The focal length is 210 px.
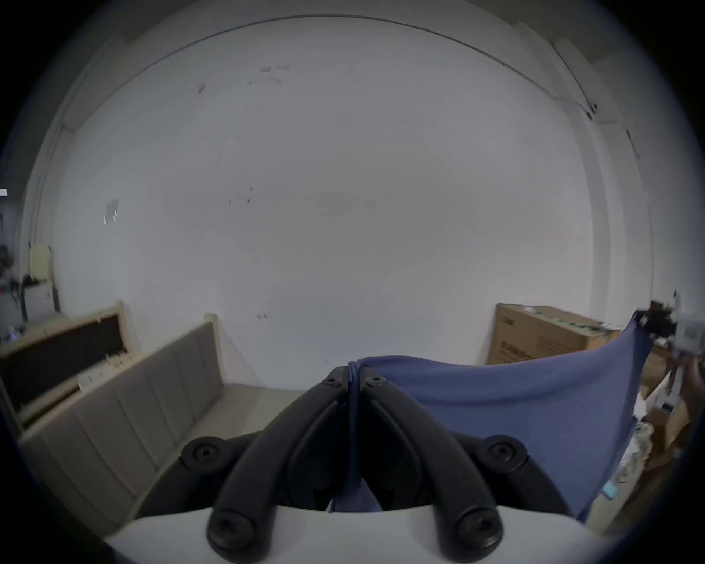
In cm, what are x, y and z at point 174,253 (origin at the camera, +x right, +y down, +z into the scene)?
(-95.8, -16.0, 84.9)

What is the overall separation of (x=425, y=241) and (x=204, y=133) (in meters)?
1.370

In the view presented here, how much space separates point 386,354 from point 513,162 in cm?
139.7

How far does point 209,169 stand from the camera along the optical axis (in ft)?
2.695

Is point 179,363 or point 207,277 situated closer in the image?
point 179,363

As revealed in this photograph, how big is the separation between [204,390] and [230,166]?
108.3cm

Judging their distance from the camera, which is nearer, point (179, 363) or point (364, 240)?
point (179, 363)

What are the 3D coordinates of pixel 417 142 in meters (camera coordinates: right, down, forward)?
(0.330, -0.720, 0.882)

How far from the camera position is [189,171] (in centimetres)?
80.6

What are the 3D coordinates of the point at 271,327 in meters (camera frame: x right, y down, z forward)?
(-0.389, 0.214, 0.943)

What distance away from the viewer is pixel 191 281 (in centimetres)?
87.6

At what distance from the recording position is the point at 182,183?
0.811 metres

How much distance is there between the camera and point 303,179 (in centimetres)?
87.6

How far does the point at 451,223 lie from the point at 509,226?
1.356 ft

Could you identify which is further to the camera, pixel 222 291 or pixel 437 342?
pixel 437 342

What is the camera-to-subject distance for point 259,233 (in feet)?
2.924

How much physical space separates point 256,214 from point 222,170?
0.336m

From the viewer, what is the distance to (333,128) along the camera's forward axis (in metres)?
0.853

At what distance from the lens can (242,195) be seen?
862 millimetres

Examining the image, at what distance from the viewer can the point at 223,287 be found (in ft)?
2.959

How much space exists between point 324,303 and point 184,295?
77.2cm
